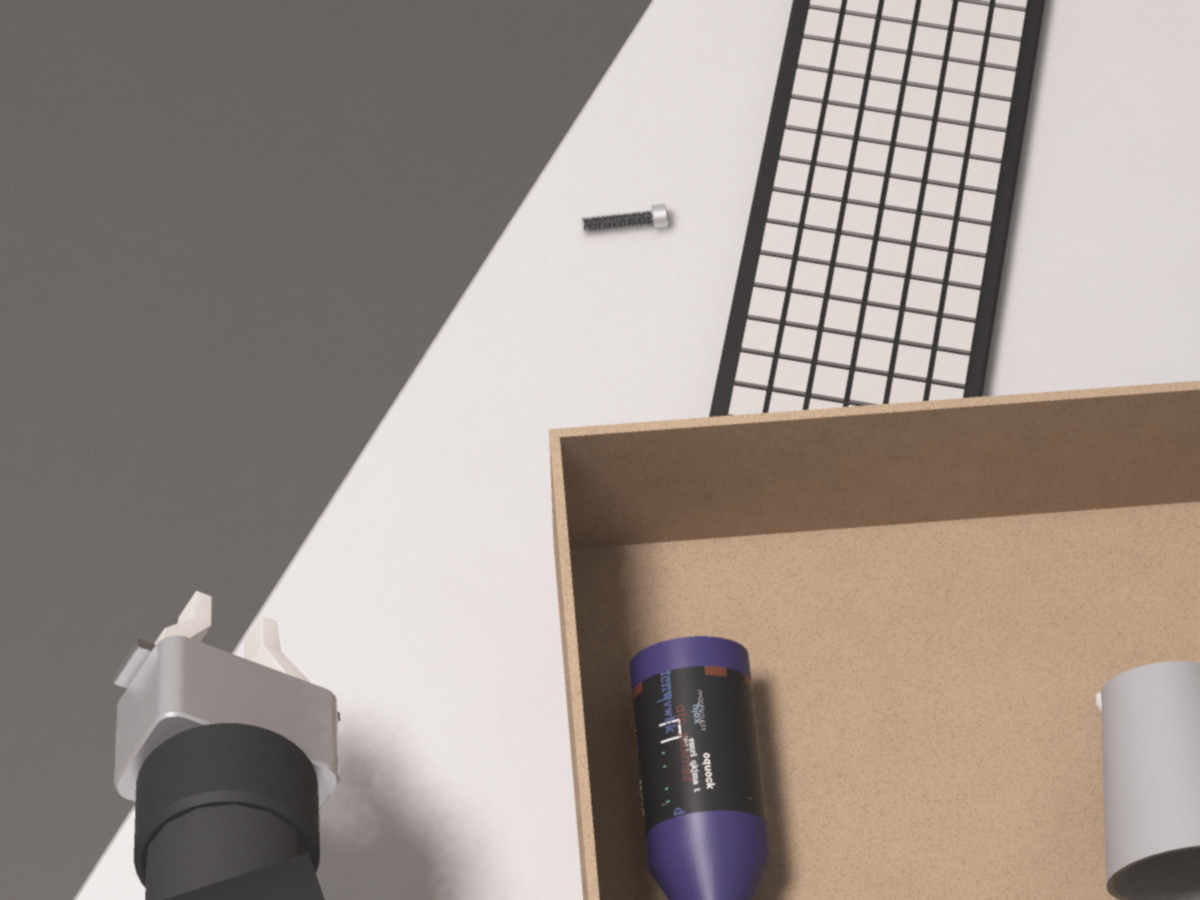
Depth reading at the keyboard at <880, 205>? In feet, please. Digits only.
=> 5.4
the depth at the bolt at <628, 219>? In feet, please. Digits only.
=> 5.5
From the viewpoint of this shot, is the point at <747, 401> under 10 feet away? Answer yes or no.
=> Yes
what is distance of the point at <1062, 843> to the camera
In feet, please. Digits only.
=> 5.0
